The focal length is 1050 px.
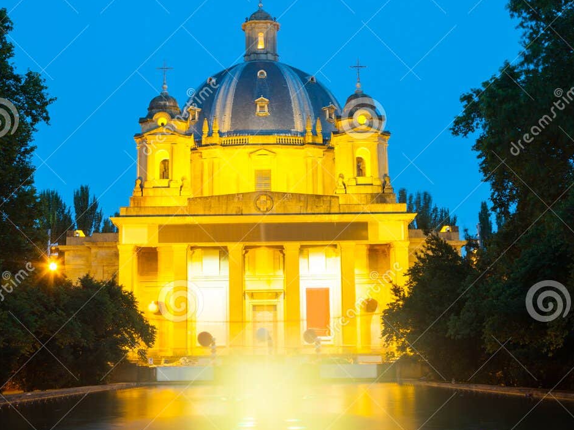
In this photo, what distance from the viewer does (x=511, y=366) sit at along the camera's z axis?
3231 cm

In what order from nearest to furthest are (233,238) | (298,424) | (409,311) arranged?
(298,424), (409,311), (233,238)

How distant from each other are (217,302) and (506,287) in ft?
169

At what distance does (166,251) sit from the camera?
248ft

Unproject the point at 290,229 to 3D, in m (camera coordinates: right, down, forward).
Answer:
(0.26, 1.05, 74.69)

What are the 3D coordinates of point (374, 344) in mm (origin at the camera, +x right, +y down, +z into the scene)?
(6273, 9306, 74952)

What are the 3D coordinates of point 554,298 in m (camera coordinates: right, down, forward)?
(6.60, 2.06, 25.87)

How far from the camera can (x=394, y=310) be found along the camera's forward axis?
4475 centimetres

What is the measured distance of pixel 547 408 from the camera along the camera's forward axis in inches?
931

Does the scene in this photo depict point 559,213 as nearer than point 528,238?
Yes

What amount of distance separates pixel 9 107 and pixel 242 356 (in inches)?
1104

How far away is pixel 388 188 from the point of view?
3143 inches

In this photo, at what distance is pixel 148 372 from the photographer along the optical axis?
159 feet

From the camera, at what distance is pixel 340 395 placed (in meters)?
33.1

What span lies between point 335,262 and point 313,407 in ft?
172

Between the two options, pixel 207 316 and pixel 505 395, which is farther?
pixel 207 316

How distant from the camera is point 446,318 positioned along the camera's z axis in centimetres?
3899

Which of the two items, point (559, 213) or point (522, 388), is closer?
point (559, 213)

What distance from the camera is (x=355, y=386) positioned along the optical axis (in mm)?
40171

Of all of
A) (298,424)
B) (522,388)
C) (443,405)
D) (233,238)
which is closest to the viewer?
(298,424)

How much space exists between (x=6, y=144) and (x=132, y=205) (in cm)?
4577

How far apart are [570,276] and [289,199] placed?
51.4m

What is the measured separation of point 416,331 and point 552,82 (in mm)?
13613
